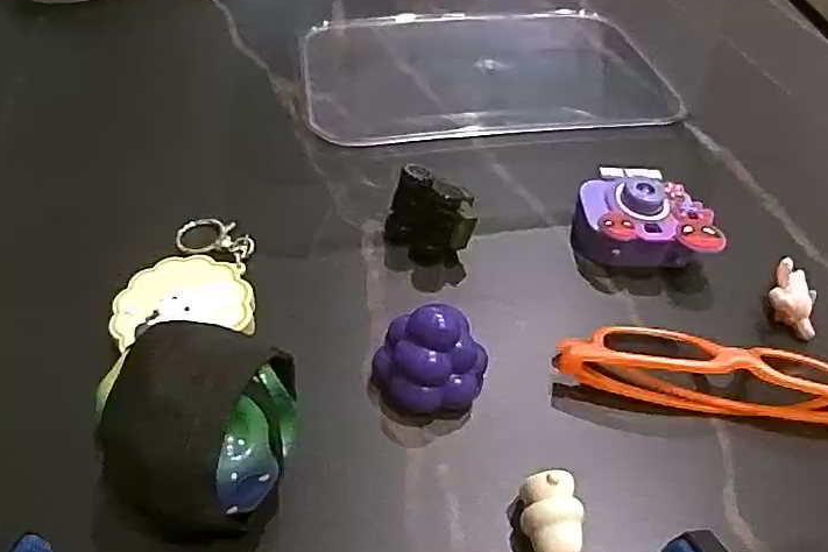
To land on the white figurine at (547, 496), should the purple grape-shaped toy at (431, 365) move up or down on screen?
down
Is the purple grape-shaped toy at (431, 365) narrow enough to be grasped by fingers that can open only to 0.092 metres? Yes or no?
yes
